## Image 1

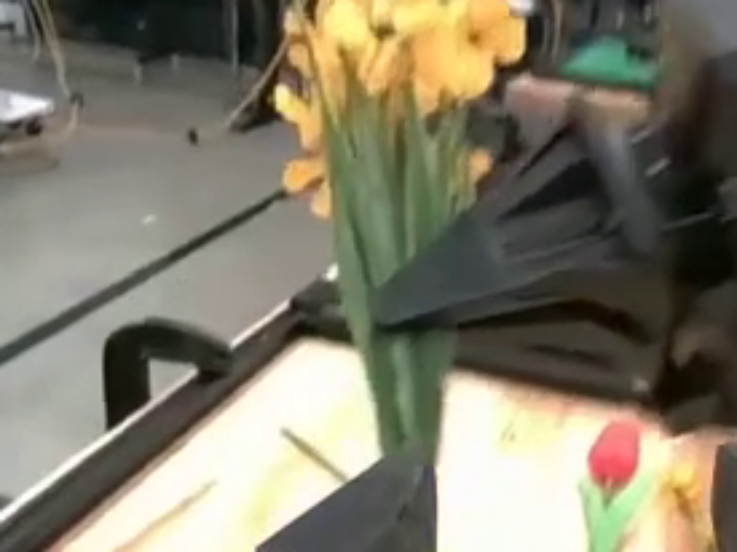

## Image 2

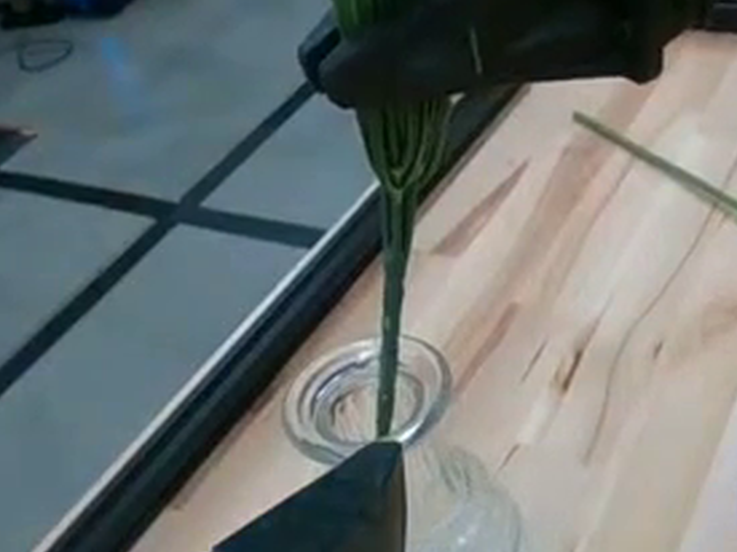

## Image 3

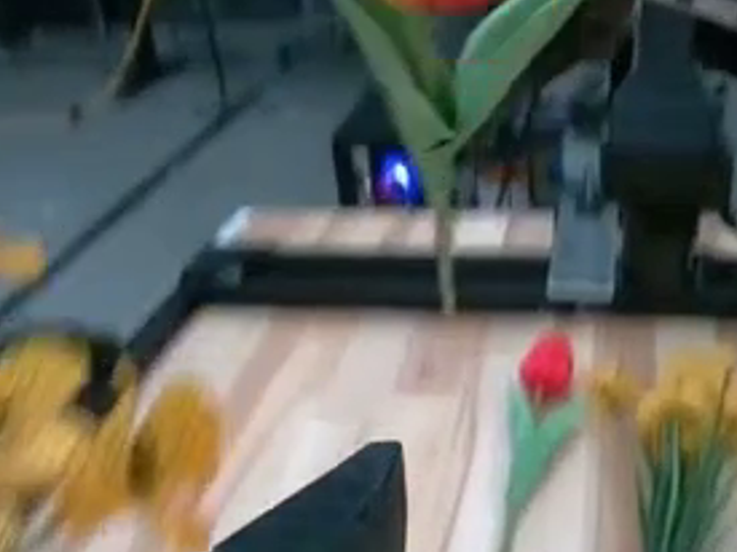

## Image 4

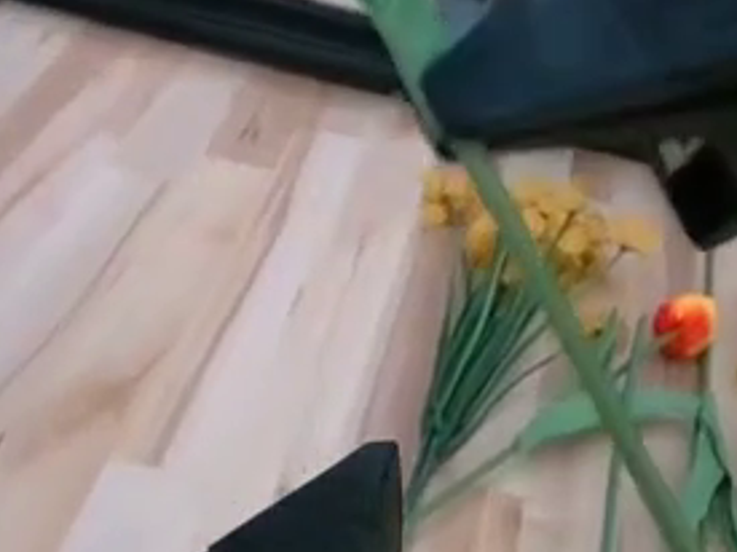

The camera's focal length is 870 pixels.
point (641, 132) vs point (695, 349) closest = point (641, 132)
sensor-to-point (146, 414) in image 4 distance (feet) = 1.3
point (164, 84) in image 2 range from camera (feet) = 9.5
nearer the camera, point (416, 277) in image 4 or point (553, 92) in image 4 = point (553, 92) in image 4
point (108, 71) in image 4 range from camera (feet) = 2.0
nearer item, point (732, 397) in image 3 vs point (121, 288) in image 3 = point (732, 397) in image 3
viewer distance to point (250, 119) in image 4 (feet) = 1.9
